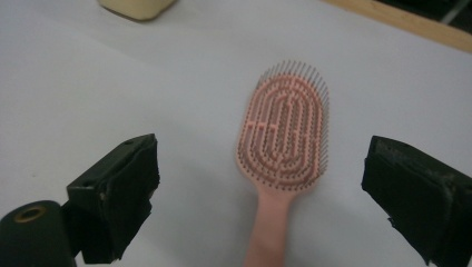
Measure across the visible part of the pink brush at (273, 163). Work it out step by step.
Physical size ≈ 7.7 cm
Edges: (237, 163), (326, 165)
Size in the image = √((326 − 237)² + (165 − 163)²) = 89 px
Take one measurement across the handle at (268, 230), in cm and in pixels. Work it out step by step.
Physical size ≈ 2.1 cm
Edges: (253, 229), (285, 233)
Size in the image = √((285 − 253)² + (233 − 229)²) = 32 px
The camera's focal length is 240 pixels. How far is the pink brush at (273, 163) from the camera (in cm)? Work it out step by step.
Depth = focal length × physical size / size in the image = 240 × 7.7 / 89 = 20.8 cm
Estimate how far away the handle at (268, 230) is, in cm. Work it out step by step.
Depth = focal length × physical size / size in the image = 240 × 2.1 / 32 = 15.8 cm
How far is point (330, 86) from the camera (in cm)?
25.6
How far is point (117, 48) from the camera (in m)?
0.26
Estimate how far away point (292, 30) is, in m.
0.30
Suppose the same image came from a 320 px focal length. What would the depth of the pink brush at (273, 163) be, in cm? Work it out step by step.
Depth = focal length × physical size / size in the image = 320 × 7.7 / 89 = 27.7 cm
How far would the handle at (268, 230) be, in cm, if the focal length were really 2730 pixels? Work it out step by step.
Depth = focal length × physical size / size in the image = 2730 × 2.1 / 32 = 179.2 cm
